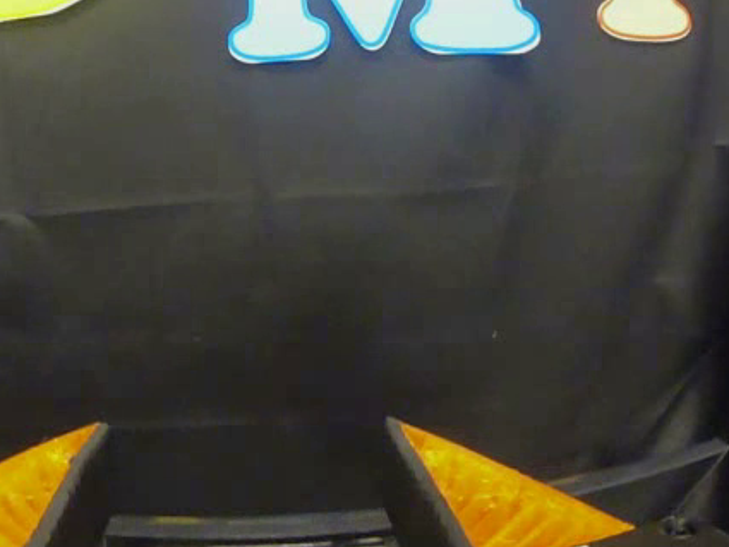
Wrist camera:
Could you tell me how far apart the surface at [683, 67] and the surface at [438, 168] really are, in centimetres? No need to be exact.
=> about 42 cm
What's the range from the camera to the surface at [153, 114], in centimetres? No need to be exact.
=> about 56 cm
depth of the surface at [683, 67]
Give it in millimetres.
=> about 632 mm
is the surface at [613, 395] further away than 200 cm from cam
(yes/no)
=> no
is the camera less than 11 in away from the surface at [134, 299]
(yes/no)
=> no
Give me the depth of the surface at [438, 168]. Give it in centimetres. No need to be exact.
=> about 63 cm
